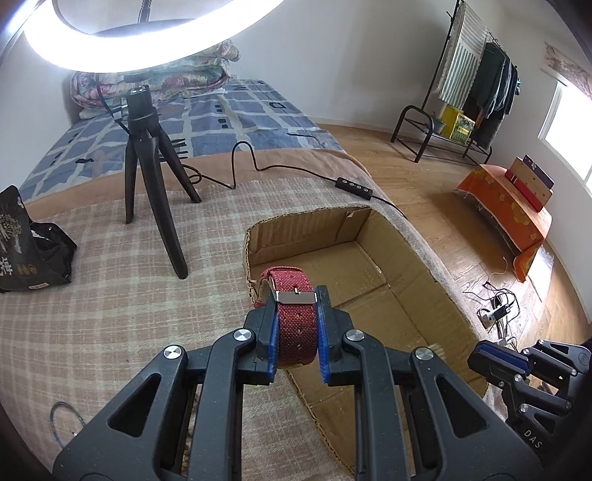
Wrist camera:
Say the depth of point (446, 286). It's roughly 28.4 centimeters from the lens.
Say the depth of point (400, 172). It's roughly 130.5 centimeters from the lens.
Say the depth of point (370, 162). It's roughly 131.2 centimeters from the lens.
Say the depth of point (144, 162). It's roughly 17.6 centimeters from the lens.
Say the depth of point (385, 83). It's roughly 148.0 centimeters from the lens.
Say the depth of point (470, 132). It's roughly 153.6 centimeters from the lens.
